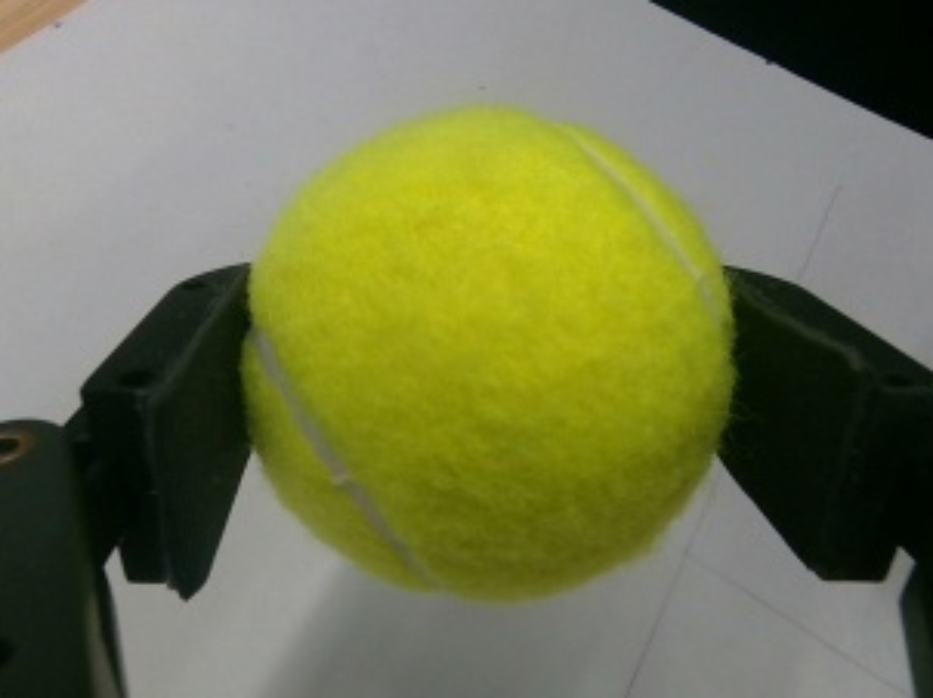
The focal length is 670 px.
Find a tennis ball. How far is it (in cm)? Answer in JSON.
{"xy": [486, 359], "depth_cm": 8.2}
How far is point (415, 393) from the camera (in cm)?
8.4
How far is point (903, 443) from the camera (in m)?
0.08
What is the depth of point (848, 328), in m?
0.09
